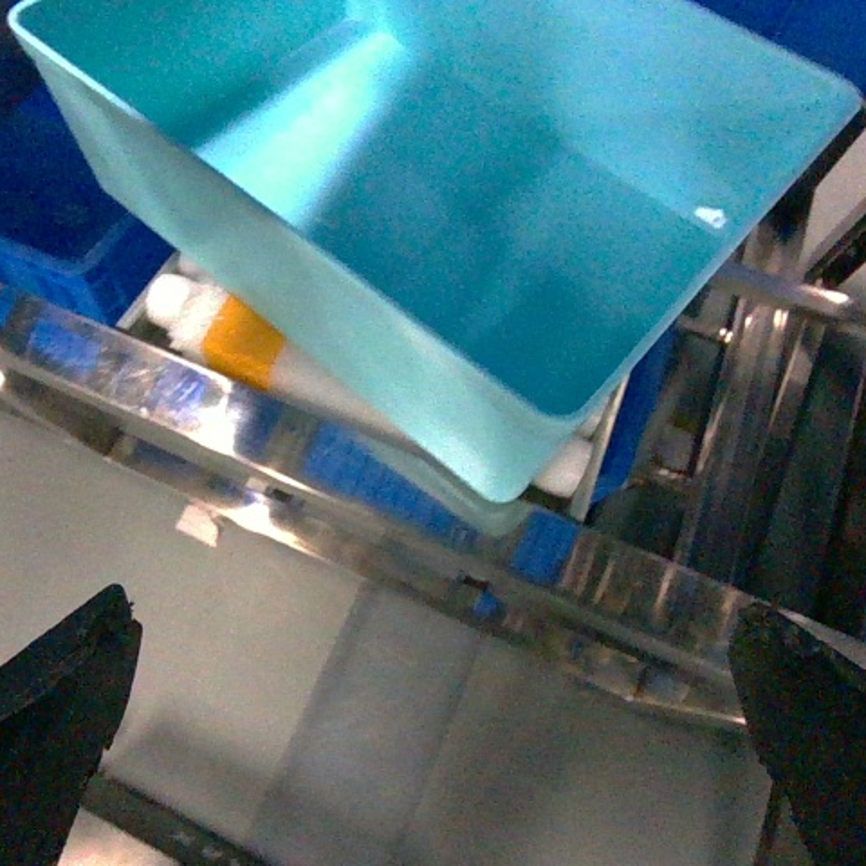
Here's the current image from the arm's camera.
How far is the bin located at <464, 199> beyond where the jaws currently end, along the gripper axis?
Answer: Around 37.1 cm.
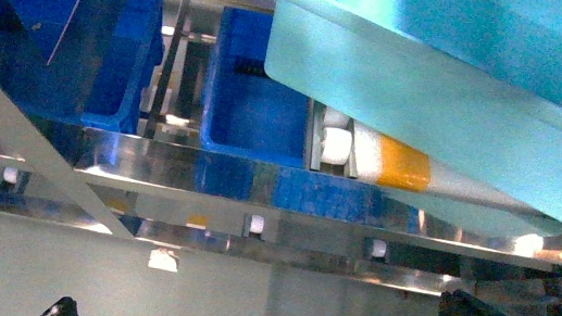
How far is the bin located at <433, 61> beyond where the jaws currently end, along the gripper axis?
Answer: Around 19.8 cm.
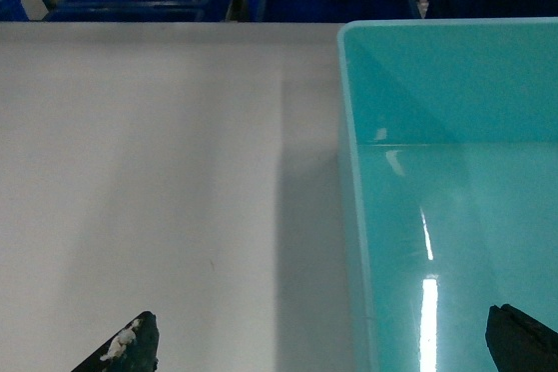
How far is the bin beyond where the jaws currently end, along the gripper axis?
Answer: Around 11.2 cm.
